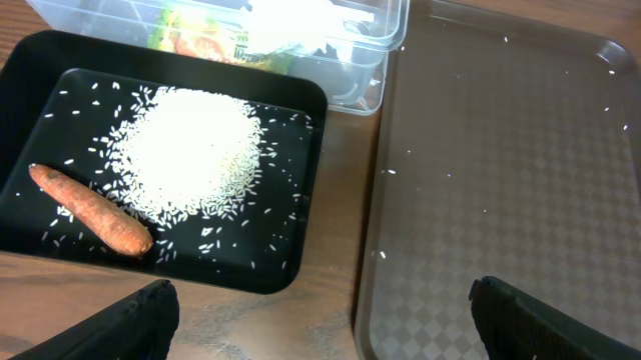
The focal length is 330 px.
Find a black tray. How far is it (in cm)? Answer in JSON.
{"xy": [58, 61], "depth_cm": 30.5}
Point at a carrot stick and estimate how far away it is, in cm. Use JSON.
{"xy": [116, 228], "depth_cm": 24.9}
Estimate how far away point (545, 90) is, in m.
0.369
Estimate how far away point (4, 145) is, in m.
0.272
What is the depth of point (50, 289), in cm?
25.6
